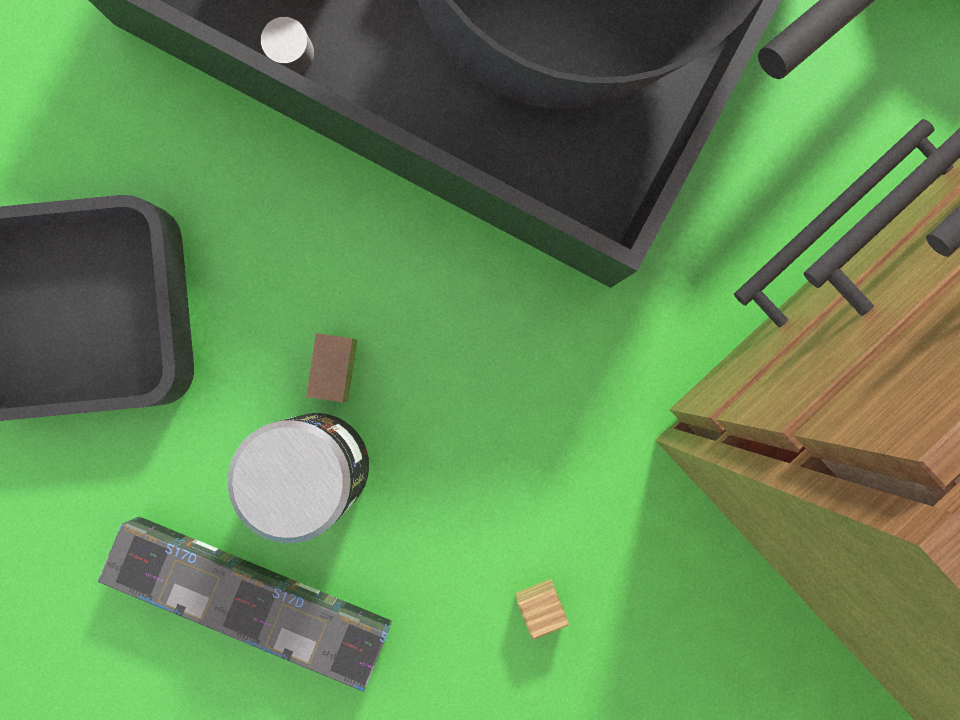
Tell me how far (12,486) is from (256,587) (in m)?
0.196

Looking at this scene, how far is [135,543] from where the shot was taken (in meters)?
0.664

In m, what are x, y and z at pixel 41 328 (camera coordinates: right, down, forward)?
(-0.310, -0.022, 0.699)

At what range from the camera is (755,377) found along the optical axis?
568 mm

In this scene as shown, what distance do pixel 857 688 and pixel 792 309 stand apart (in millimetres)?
279

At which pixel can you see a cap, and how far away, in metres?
(287, 44), 0.673 metres

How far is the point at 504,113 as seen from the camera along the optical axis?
70.1 cm

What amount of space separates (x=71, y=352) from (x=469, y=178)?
1.056ft

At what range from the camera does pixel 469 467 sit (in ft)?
2.301

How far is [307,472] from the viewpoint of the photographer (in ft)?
1.940

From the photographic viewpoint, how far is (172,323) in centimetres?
66.1

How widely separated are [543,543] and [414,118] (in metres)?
0.315

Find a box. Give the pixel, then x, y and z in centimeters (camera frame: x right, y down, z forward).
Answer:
[245, 601], at (-15.7, 16.2, 66.4)

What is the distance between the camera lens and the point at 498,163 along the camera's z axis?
701 mm

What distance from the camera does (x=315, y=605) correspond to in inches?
26.14

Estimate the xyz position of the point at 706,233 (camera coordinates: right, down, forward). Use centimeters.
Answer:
(16.1, -9.0, 70.3)

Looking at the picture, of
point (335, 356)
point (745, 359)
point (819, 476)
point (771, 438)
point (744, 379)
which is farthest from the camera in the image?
point (335, 356)

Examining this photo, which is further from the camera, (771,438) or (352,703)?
(352,703)

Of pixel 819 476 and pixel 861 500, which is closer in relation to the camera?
pixel 861 500
